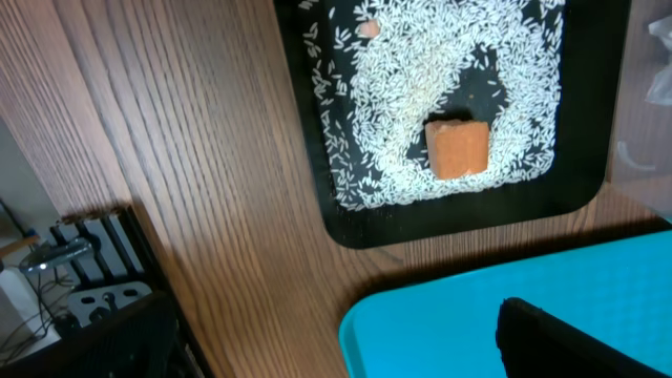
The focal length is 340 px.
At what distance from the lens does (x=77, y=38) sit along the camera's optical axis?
0.701ft

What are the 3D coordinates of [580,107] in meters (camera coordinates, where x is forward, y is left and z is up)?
(0.234, -0.168, 0.057)

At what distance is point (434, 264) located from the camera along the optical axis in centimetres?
29.3

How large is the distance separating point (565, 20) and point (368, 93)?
0.13 m

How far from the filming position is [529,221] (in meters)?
0.28

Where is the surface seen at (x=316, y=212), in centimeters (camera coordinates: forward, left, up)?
(26.8, 1.6, -1.7)

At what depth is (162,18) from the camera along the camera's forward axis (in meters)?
0.21

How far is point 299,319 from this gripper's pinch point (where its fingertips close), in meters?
0.24

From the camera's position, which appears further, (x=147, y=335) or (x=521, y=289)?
(x=521, y=289)

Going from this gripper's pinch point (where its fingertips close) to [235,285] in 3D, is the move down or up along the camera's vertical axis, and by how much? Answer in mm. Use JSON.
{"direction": "down", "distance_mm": 48}

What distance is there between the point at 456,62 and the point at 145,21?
0.20 meters

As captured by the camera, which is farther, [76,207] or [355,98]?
[76,207]

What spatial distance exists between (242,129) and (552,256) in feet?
0.90

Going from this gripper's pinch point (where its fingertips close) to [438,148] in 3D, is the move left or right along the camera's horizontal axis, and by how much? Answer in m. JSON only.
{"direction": "right", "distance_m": 0.068}

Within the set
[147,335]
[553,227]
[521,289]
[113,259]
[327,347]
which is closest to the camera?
[147,335]

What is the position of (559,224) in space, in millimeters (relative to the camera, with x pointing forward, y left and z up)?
(281, -184, -28)

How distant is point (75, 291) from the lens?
0.868 feet

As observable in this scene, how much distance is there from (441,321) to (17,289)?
1439 mm

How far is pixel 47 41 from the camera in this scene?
214 millimetres

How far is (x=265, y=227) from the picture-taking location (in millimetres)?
272

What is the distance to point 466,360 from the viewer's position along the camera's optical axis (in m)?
0.34

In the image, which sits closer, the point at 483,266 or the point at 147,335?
the point at 147,335

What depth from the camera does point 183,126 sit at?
0.778 feet

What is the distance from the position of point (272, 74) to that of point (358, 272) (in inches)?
6.85

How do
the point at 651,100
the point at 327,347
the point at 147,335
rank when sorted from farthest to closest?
the point at 327,347 > the point at 651,100 > the point at 147,335

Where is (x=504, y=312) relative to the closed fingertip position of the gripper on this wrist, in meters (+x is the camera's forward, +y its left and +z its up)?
(-0.002, -0.047, 0.000)

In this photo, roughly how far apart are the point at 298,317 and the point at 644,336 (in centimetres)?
34.2
